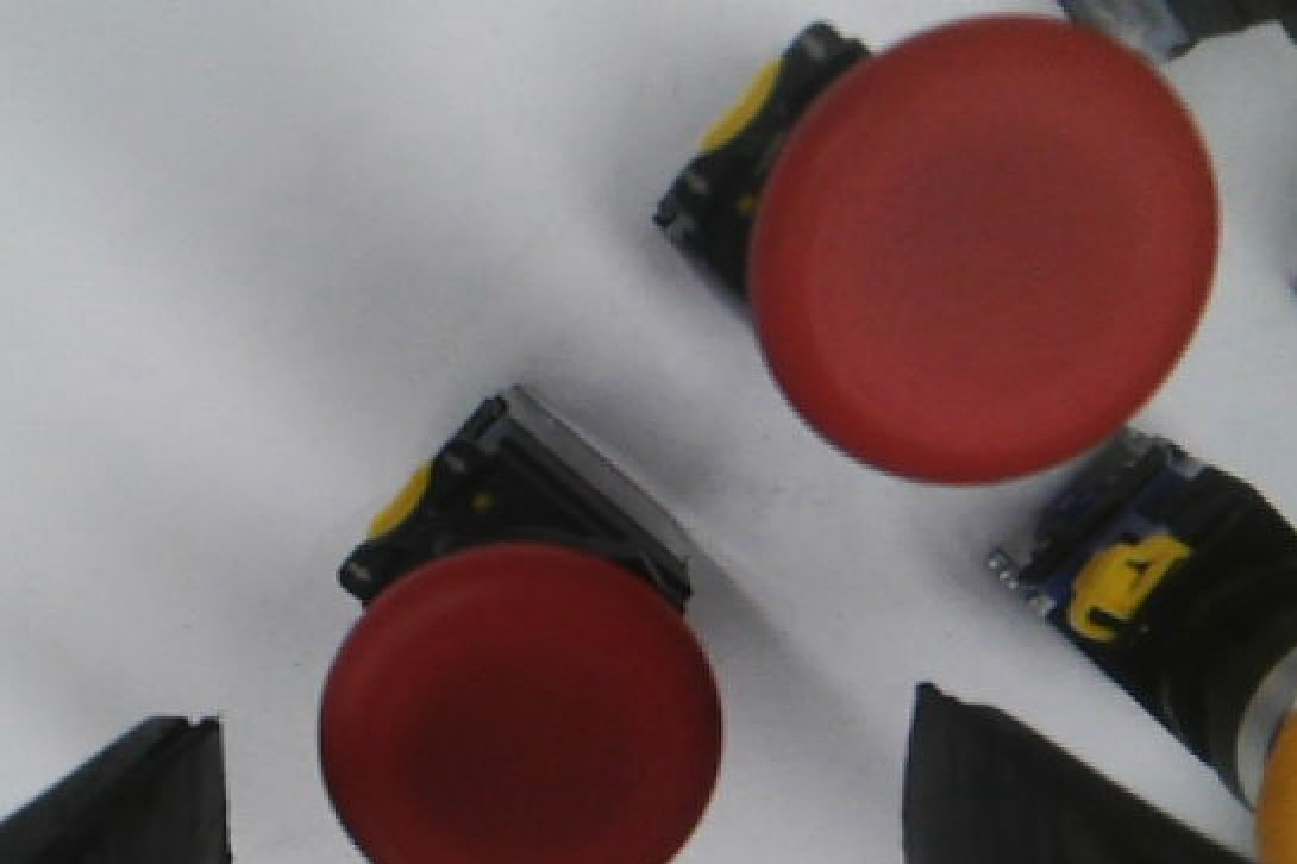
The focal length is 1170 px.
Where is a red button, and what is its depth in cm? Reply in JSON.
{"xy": [981, 255], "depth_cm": 9.7}
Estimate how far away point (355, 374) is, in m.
0.176
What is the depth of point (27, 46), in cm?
16.2
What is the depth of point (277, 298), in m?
0.172
